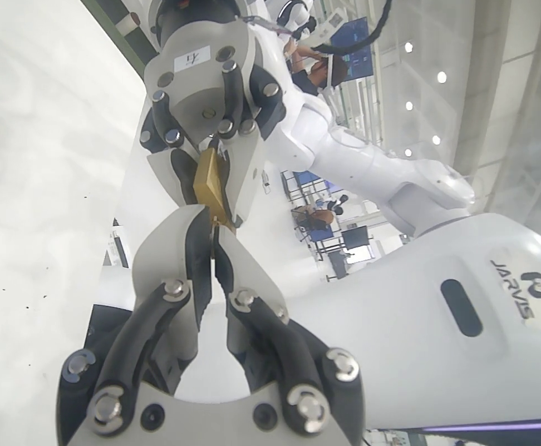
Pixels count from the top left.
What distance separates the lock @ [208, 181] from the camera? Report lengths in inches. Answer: around 4.7 inches
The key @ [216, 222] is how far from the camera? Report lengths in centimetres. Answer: around 13.0 centimetres
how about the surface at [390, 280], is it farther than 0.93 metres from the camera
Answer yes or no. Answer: no
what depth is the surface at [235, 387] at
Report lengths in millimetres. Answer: around 402 millimetres
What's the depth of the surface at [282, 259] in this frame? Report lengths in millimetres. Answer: around 3999 millimetres
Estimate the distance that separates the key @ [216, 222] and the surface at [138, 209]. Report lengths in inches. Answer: around 55.7 inches
